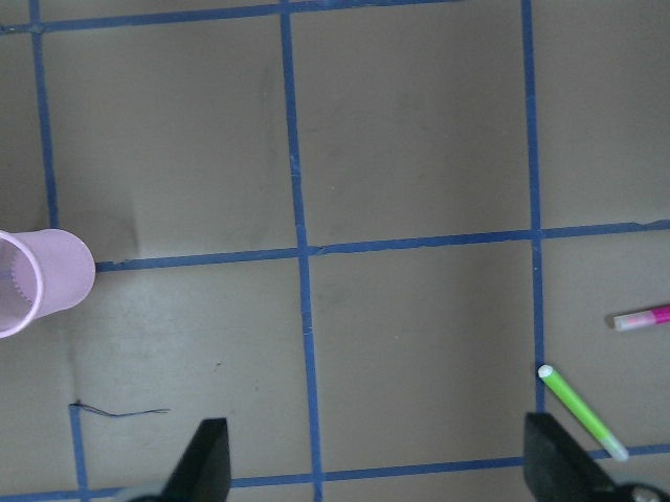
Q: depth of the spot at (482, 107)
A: 485 mm.
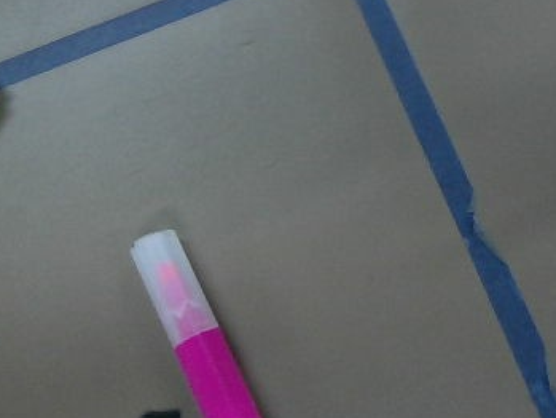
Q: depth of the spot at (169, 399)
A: 235 mm.
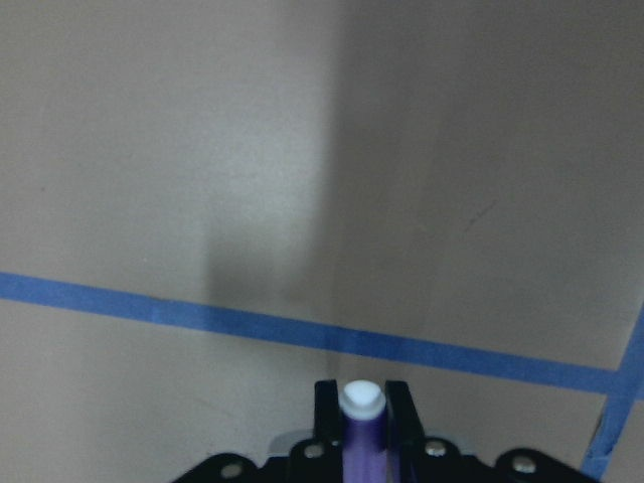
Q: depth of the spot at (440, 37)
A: 137 mm.
